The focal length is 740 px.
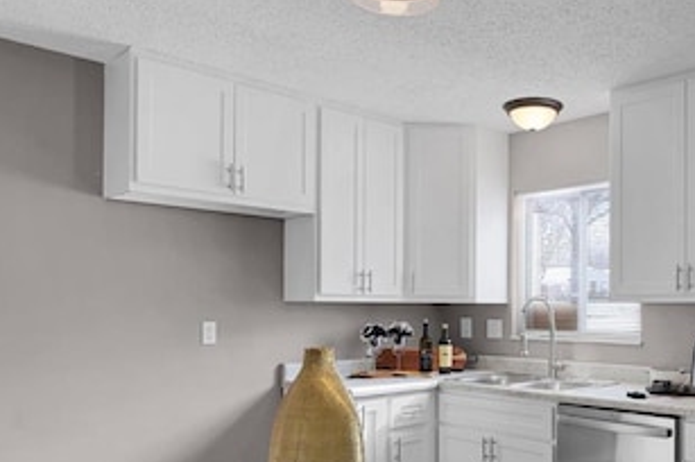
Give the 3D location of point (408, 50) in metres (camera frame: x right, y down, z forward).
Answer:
(0.27, -0.74, 3.17)

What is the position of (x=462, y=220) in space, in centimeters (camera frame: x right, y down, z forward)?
(67, -6, 426)

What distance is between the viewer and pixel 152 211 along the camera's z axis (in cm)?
369

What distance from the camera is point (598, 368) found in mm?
3825

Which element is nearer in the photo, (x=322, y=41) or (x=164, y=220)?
(x=322, y=41)

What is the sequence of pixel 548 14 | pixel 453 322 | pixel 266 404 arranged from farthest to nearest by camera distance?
1. pixel 453 322
2. pixel 266 404
3. pixel 548 14

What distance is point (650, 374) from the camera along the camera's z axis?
3.55 meters

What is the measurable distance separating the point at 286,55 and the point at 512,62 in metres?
0.96

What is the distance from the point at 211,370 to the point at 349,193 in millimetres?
1146

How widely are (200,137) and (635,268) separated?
6.73 ft

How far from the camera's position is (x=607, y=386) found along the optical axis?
11.9 ft

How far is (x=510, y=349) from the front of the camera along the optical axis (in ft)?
14.3

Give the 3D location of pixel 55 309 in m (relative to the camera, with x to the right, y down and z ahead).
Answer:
(-1.19, 0.34, 3.38)

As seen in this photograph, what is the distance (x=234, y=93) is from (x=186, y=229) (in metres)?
0.69

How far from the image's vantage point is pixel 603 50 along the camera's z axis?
300 centimetres

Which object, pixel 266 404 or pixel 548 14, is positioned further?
pixel 266 404

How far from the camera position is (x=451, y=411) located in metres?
3.89

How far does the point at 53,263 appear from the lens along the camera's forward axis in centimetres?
339

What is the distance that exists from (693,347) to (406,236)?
5.62ft

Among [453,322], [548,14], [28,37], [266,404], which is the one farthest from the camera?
[453,322]

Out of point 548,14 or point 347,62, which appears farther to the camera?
point 347,62

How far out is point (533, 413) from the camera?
340cm

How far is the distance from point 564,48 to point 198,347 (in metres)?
2.20
